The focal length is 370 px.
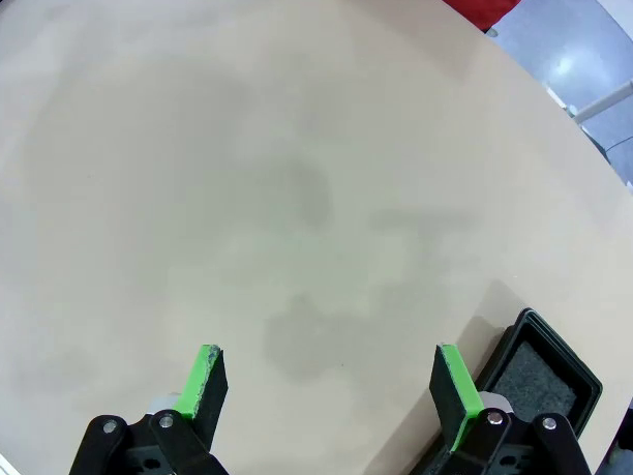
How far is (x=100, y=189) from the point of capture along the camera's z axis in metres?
0.244

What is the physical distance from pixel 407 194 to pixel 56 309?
28.1 centimetres

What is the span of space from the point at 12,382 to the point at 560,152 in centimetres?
54.2

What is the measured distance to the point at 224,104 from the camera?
0.269 meters

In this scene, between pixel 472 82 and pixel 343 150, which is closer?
pixel 343 150

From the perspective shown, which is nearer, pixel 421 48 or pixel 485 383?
pixel 485 383

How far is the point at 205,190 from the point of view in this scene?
0.256m

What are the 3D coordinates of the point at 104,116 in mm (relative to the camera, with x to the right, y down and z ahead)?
(-168, -97, 252)

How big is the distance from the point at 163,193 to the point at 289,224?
0.308 ft

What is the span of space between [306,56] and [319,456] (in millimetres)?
315

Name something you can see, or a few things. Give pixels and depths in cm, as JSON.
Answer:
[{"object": "tray", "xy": [536, 374], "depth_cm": 26.0}]

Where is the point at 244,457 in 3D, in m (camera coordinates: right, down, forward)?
(-0.052, 0.156, 0.229)

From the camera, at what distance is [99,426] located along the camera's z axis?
81 mm

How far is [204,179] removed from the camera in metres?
0.258

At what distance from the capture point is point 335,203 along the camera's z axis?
27.0 cm

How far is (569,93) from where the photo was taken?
1286 mm

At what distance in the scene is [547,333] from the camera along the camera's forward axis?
0.254m
